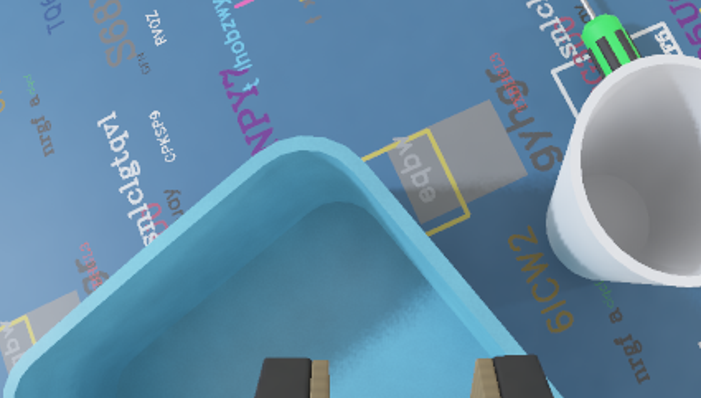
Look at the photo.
Measure how far the cup at <668, 177> and the bin at <197, 345> are from each other. About 206 mm.
I'd like the distance from the camera to the cup at <668, 177>. About 256 mm.
What's the straight distance from the screwdriver at <601, 30> over to the point at <596, 27>? About 3 mm.
I want to know how far the bin at <197, 345> is from the camera. About 296 mm.
Tell me how far it is between the point at <472, 147> and the point at <76, 35>. About 203 mm.
At what distance from the camera does the screwdriver at <601, 30> appear? About 287 mm.
Please report the distance between the lens and the point at <596, 27>. About 288 mm.
please estimate depth for the point at <665, 189> About 263 mm.
